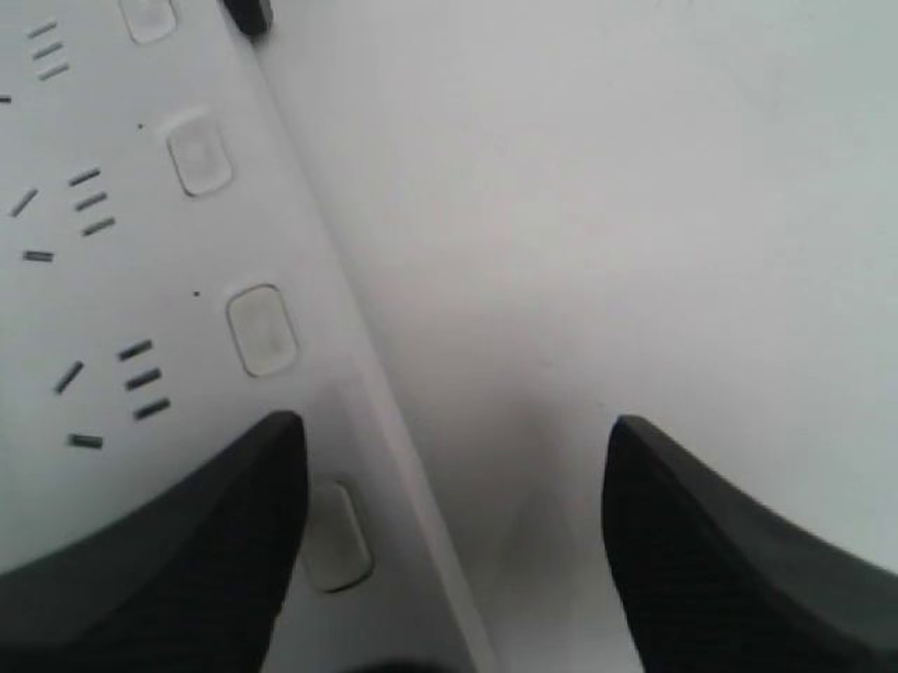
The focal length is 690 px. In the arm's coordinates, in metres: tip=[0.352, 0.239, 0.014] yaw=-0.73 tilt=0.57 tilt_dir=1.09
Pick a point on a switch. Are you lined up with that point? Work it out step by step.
Switch: pixel (337, 534)
Where the gripper would land: (471, 490)
Error right in the image ≈ -0.021 m
Error up in the image ≈ -0.007 m
Image right, in the arm's axes = (cos(yaw), sin(yaw)) = (cos(-0.73), sin(-0.73)) = (0.745, -0.667)
Image up, in the arm's axes = (-sin(yaw), cos(yaw)) = (0.667, 0.745)
Move = error right × image right + error up × image up = -0.021 × (0.745, -0.667) + (-0.007) × (0.667, 0.745) = (-0.020, 0.009) m
Target = tip + move = (0.352, 0.239) + (-0.020, 0.009) = (0.332, 0.248) m
Distance to move = √((-0.020)² + 0.009²) = 0.022 m
Lined up (within 0.02 m)? 0.022 ≥ 0.02, so no
